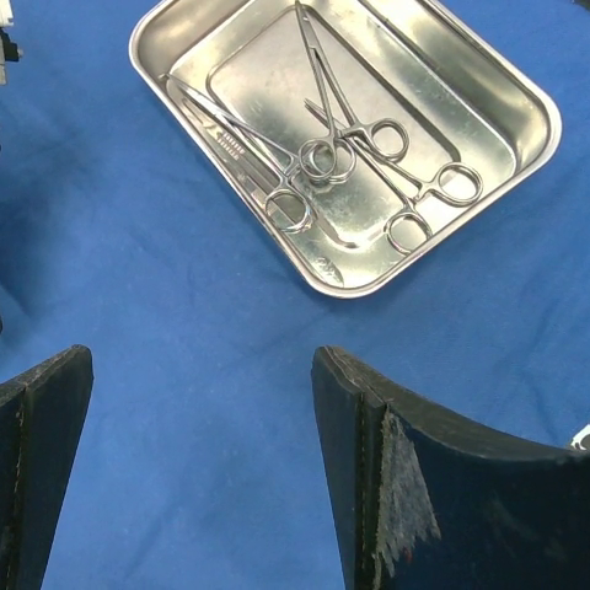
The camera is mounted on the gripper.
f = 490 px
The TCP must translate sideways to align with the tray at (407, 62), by 13.1 cm right.
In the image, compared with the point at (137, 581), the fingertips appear higher.
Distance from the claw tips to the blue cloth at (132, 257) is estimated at 20.5 cm.
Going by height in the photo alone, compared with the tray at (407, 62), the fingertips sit lower.
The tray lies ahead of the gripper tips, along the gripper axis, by 23.8 cm.
